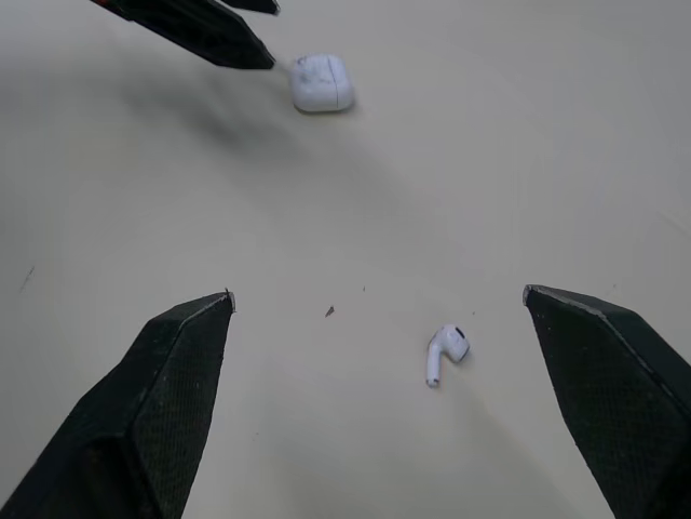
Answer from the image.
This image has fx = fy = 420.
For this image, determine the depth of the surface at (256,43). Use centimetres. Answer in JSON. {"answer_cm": 26.1}
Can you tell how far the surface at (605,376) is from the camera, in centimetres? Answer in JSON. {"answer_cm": 7.3}
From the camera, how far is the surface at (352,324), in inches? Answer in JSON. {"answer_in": 8.5}
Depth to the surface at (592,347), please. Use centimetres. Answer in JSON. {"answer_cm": 7.7}
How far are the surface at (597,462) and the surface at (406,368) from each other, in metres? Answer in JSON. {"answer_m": 0.131}
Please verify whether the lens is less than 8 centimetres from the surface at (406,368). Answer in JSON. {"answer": false}
